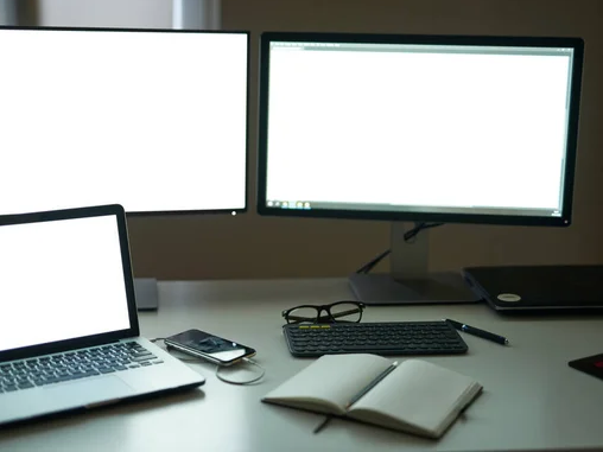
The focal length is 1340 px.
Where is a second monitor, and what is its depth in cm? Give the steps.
Location: (417, 139)
Opposite edges: (260, 139), (576, 139)
Size in pixels = 576 - 260 = 316 px
Real size ≈ 52.4 cm
Distance = focal length × real size / size in pixels = 1340 × 52.4 / 316 = 222.2 cm
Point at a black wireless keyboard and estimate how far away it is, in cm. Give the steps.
Location: (374, 338)
Opposite edges: (286, 338), (459, 338)
Size in pixels = 459 - 286 = 173 px
Real size ≈ 26.3 cm
Distance = focal length × real size / size in pixels = 1340 × 26.3 / 173 = 203.7 cm
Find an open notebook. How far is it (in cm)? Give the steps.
Location: (381, 392)
Opposite edges: (267, 394), (471, 399)
Size in pixels = √((471 - 267)² + (399 - 394)²) = 204 px
Real size ≈ 27.6 cm
Distance = focal length × real size / size in pixels = 1340 × 27.6 / 204 = 181.3 cm
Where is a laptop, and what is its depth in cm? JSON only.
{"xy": [42, 314], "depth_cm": 193.3}
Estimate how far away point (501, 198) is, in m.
2.241
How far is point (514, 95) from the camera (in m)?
2.200
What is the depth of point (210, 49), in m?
2.186
